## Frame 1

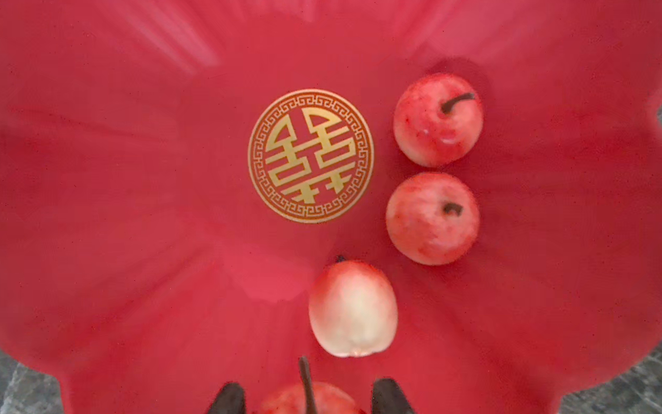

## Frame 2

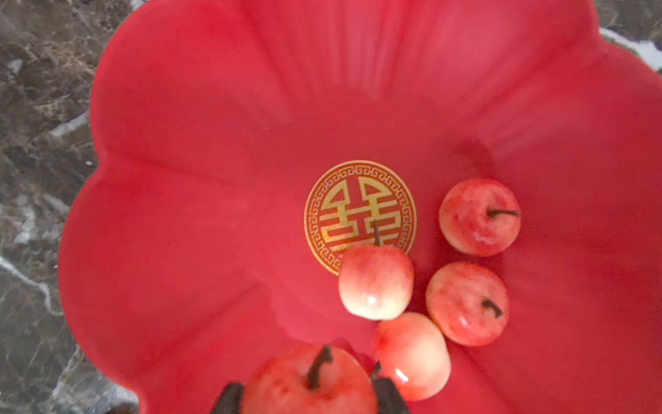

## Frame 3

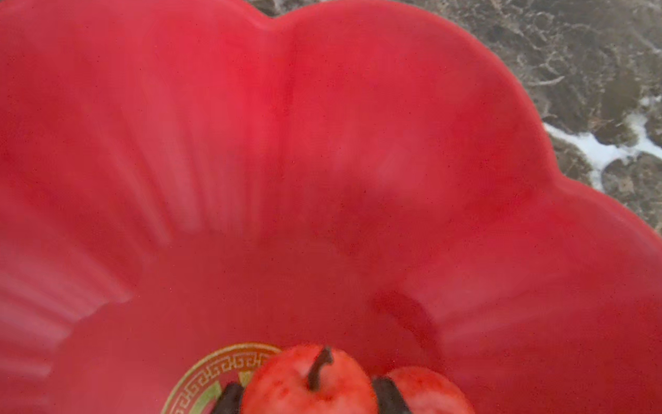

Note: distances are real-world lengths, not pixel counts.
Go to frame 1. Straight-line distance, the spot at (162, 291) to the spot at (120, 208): 0.039 meters.
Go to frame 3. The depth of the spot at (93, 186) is 0.102 meters.
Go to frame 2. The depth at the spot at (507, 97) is 0.177 meters.
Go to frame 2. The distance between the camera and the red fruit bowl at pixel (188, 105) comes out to 0.163 meters.
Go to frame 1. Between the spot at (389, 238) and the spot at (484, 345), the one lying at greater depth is the spot at (389, 238).
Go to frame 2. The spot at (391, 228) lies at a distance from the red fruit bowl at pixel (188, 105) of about 0.118 meters.
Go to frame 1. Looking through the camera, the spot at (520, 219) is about 0.147 meters away.
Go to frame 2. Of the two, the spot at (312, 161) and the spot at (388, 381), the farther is the spot at (312, 161).
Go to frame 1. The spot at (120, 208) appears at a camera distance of 0.151 meters.
